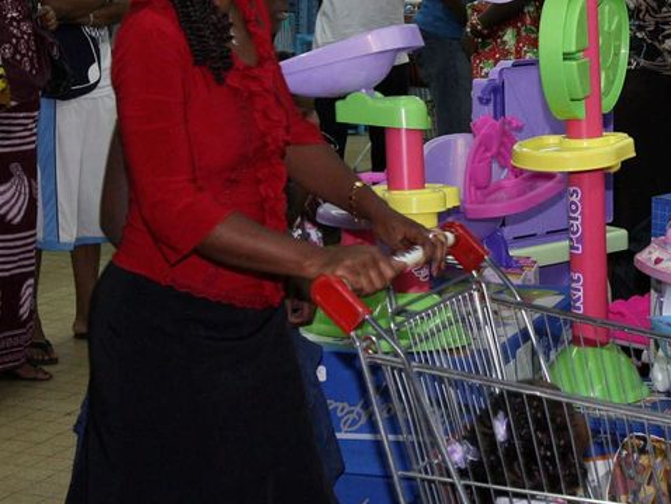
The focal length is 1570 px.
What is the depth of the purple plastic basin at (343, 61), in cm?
330.7
